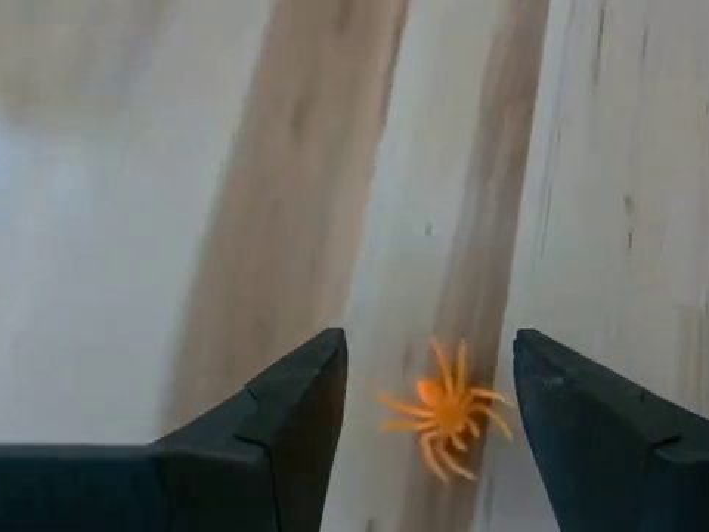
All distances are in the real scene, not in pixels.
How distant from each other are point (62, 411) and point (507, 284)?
0.414ft

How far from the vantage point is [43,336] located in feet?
0.46

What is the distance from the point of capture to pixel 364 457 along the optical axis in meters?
0.12

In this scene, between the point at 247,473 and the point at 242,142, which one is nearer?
the point at 247,473

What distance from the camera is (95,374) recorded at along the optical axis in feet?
0.45

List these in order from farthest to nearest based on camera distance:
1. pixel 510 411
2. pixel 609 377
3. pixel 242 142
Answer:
pixel 242 142, pixel 510 411, pixel 609 377

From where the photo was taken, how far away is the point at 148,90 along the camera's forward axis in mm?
153

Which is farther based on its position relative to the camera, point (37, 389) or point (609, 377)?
point (37, 389)

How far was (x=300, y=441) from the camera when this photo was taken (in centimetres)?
6.9

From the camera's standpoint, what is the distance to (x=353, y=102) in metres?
0.15

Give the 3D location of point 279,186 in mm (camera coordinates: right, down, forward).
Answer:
(-22, -23, 143)

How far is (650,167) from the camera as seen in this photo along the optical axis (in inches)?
5.28

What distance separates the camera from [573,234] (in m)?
0.13

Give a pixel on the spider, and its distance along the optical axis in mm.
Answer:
[442, 414], 125 mm

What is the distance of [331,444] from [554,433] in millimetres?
41

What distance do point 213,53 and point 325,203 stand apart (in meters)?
0.06

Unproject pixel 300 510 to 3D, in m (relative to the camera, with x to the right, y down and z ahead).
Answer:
(-0.008, 0.036, 0.071)

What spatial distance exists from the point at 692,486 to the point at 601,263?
0.09 m
